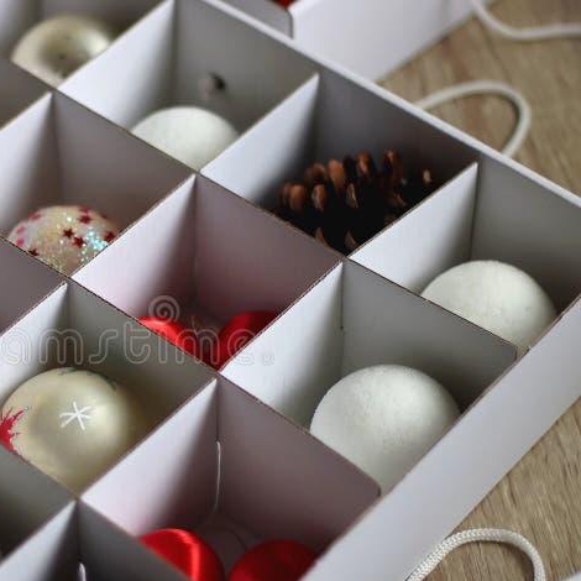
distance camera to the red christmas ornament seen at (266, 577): 0.900m
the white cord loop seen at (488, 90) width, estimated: 0.048m
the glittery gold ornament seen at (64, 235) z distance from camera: 1.000m
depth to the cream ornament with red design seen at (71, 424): 0.925m
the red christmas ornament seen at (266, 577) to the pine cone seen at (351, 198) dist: 0.191m
